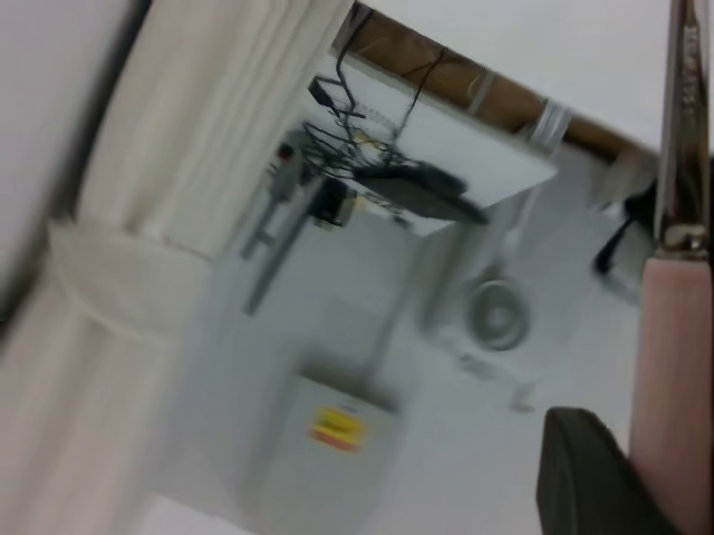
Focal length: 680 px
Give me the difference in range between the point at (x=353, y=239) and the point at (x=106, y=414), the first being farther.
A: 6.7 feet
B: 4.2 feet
A
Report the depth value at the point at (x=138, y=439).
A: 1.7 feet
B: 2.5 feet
B
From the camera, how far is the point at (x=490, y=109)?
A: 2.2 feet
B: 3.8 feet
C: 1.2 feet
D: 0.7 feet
B
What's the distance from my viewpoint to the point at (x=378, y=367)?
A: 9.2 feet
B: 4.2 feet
A
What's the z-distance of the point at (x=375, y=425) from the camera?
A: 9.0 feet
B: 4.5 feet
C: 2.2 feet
A
